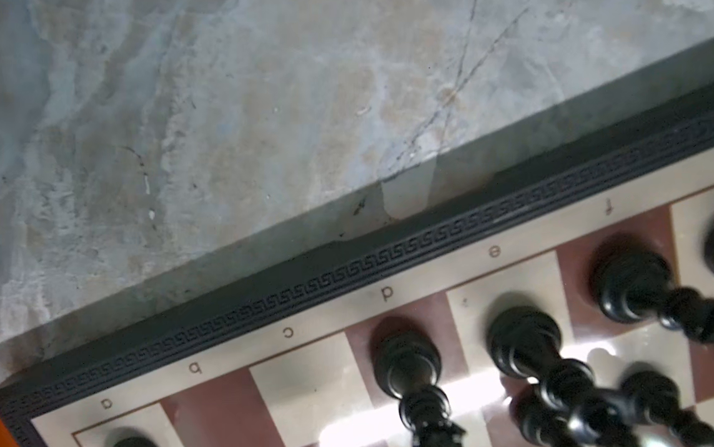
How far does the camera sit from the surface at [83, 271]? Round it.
13 cm.
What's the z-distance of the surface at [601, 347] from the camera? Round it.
13 cm.
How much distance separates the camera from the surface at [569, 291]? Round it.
13 cm.
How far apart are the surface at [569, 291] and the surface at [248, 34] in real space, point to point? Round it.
11 cm.
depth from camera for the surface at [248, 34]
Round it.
12 cm.
